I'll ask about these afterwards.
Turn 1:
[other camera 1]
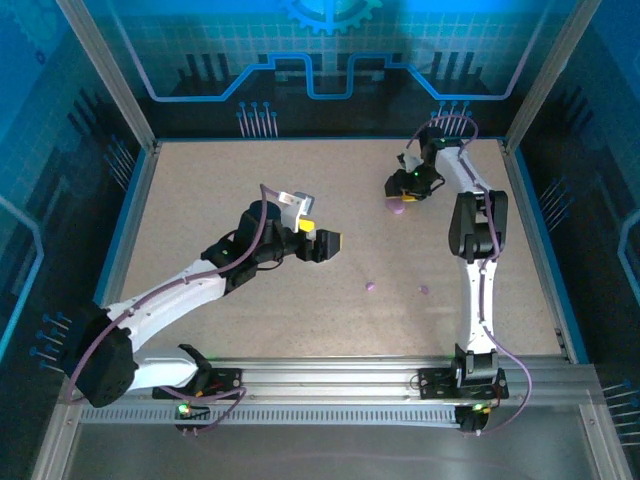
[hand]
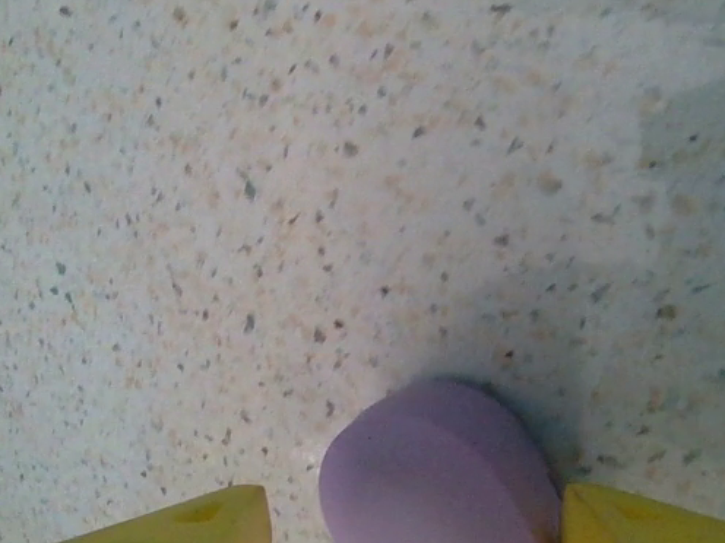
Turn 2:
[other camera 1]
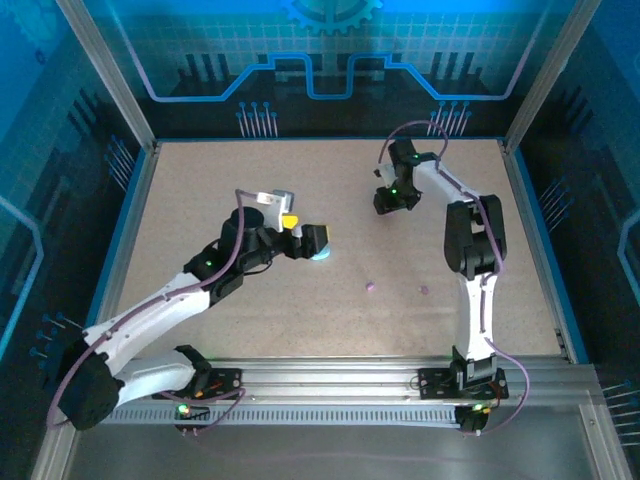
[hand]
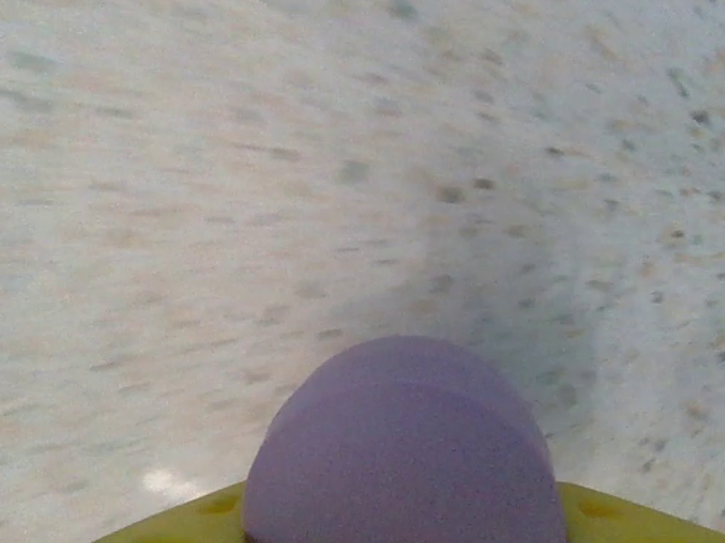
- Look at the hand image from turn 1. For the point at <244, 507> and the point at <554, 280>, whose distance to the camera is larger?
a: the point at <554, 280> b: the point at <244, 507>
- a: the point at <554, 280>
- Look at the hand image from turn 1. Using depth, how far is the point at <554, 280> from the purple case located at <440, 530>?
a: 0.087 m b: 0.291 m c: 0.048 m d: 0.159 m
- c: 0.048 m
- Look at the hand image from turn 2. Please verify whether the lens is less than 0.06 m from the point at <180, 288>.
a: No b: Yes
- a: No
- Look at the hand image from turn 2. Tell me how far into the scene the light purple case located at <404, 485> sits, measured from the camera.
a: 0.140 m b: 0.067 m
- b: 0.067 m
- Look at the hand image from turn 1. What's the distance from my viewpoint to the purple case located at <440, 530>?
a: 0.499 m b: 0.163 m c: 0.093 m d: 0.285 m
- c: 0.093 m
